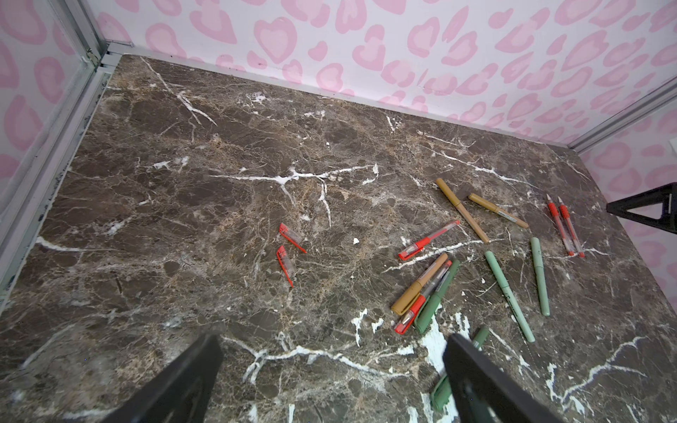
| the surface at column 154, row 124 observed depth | 13.5 inches. |
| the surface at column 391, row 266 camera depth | 14.1 inches. |
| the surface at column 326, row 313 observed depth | 11.9 inches. |
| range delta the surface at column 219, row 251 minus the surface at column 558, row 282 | -5.9 inches. |
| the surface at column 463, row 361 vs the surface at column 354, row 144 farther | The surface at column 354, row 144. |
